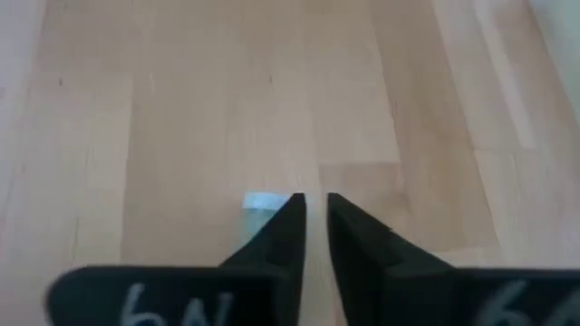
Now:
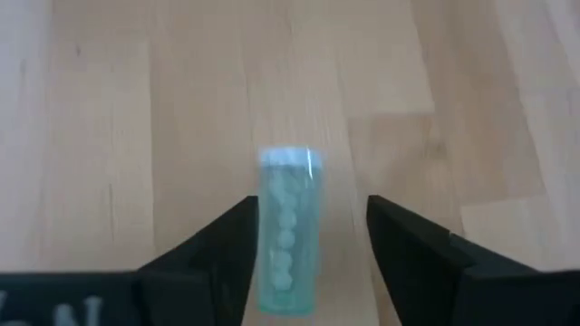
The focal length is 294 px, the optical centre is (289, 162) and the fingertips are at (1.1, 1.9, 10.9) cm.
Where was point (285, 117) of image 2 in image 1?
[261, 163]
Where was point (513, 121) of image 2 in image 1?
[468, 175]
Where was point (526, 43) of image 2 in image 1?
[478, 104]
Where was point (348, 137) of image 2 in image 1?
[320, 183]
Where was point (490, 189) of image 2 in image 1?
[448, 237]
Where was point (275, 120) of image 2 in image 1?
[252, 166]
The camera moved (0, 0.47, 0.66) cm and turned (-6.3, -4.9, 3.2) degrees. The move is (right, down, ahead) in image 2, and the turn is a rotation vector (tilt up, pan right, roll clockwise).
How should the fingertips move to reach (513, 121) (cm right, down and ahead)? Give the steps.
Same point in image 1: (468, 175)
Lens distortion: small
Without the rotation = (468, 175) rotated by (6.3, 4.9, -3.2) degrees = (505, 131)
Shift in y = 131 - 121 = 10 px
Pixels from centre = 131 - 162 = -31 px
Depth = (focal length * move down - pixels from centre * move ahead) / shift = (294 * 0.47 - (-31) * 0.66) / 10 = (138.18 - (-20.46)) / 10 = 158.64 / 10 = 15.9 cm
Right of the camera ≈ 12.3 cm
Down from the camera ≈ -2.2 cm
Offset = (right, down, depth) - fingertips = (12.3, -2.2, 15.9) - (1.1, 1.9, 10.9) = (11.2, -4.1, 5.0) cm
Between the fingers? no
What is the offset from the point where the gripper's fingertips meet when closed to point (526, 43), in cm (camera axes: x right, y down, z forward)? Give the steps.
Same point in image 1: (478, 104)
Lens distortion: small, but the parallax is too slight for a reliable depth
Depth by eye ≈ 15.9 cm
Right of the camera ≈ 13.0 cm
Down from the camera ≈ -6.5 cm
Offset = (right, down, depth) - fingertips = (13.0, -6.5, 15.9) - (1.1, 1.9, 10.9) = (11.9, -8.4, 5.0) cm
Between the fingers? no
